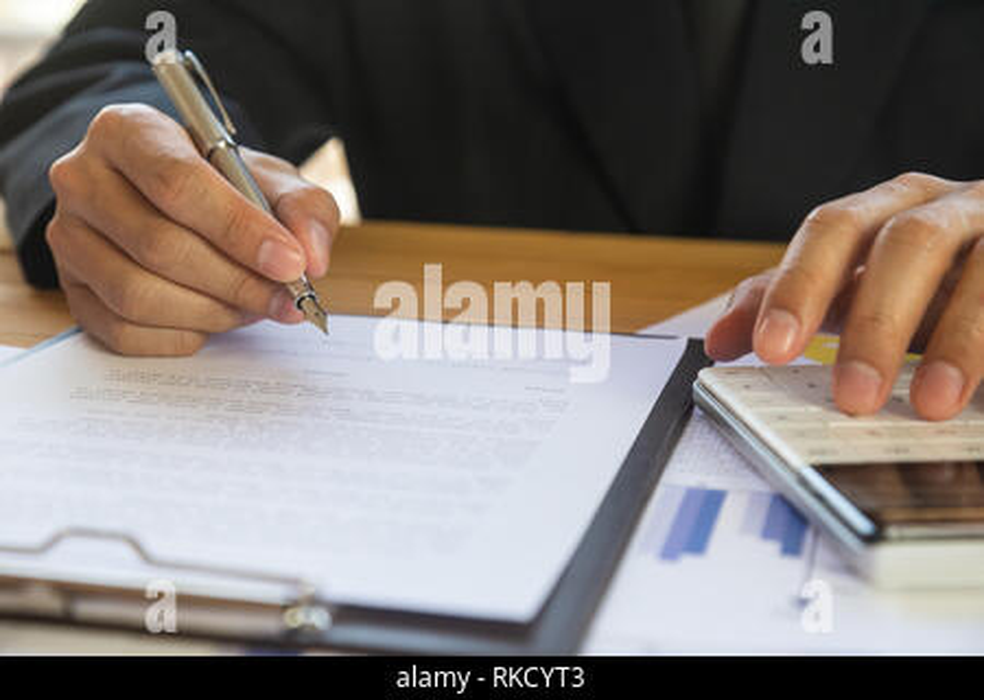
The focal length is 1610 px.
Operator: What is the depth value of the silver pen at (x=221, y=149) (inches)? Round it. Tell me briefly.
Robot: The camera is separated from the silver pen at (x=221, y=149) by 22 inches.
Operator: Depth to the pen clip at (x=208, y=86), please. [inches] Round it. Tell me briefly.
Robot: Seen from the camera, the pen clip at (x=208, y=86) lies at a depth of 23 inches.
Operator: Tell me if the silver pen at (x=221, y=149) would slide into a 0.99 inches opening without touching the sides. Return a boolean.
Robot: true
